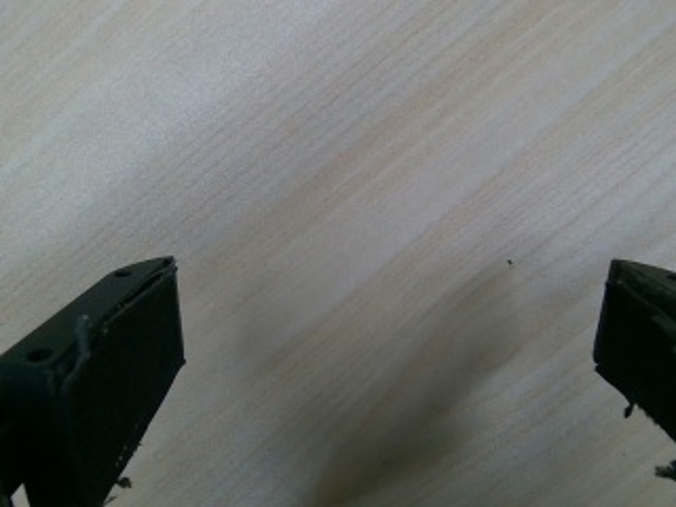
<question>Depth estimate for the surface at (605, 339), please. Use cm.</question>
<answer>Approx. 8.5 cm.</answer>
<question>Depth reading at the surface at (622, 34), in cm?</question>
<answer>Approx. 11.6 cm.</answer>
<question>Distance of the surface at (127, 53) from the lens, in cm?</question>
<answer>Approx. 11.7 cm.</answer>
